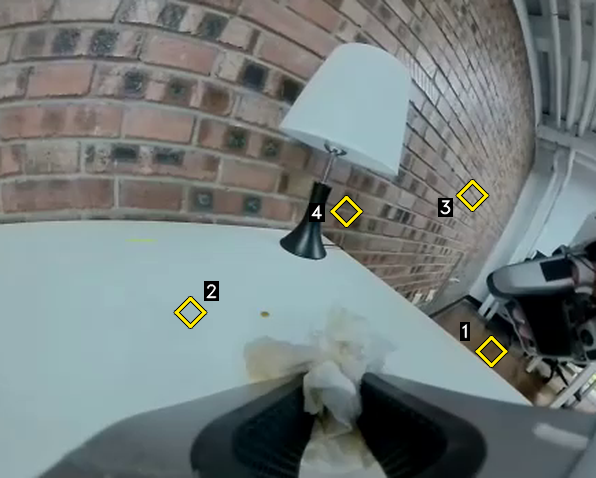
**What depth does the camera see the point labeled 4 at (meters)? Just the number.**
0.586

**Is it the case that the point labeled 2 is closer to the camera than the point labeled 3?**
yes

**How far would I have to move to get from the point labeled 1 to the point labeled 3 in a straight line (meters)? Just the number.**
1.757

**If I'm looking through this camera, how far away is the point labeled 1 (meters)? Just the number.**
1.386

